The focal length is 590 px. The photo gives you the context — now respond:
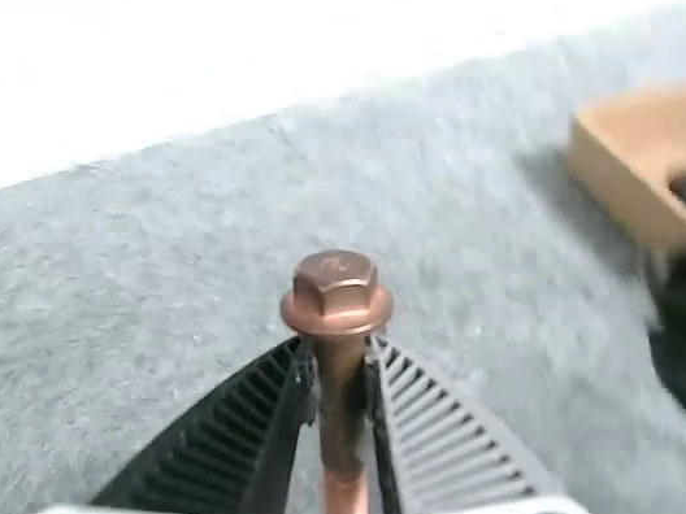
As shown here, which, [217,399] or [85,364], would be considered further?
[85,364]

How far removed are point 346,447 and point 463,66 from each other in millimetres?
460

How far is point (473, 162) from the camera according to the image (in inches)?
16.37

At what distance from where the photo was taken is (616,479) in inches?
9.69

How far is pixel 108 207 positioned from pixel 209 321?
5.90 inches

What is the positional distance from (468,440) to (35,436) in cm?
26.5

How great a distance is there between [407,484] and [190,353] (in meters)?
0.250

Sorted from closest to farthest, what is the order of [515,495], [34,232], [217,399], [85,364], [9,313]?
[515,495] < [217,399] < [85,364] < [9,313] < [34,232]

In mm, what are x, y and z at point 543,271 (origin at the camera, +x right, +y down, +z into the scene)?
(113, 8, 333)

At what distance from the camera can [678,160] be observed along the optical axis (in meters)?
0.391

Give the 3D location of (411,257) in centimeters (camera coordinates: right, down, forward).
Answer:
(4.1, 0.0, 35.1)

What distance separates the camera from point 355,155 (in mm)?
439

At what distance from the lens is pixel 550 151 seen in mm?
418

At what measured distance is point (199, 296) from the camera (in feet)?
1.135

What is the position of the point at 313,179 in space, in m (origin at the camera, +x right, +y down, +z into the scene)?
(-0.021, -0.055, 0.421)

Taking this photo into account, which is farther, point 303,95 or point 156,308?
point 303,95

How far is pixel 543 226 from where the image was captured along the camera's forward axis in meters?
0.360

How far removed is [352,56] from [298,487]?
0.360 m

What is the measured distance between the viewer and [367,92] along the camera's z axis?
1.660 ft

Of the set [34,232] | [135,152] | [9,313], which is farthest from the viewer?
[135,152]

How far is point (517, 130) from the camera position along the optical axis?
441 mm

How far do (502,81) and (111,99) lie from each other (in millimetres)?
315

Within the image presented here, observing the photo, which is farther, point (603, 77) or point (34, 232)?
point (603, 77)
